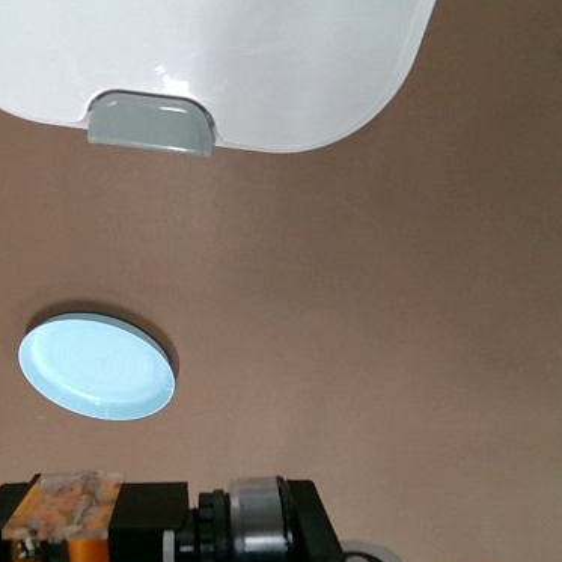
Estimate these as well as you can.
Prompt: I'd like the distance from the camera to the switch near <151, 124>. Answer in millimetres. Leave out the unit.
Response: 298

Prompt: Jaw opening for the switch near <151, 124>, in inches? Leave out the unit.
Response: 1.0

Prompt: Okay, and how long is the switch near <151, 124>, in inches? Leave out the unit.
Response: 2.5

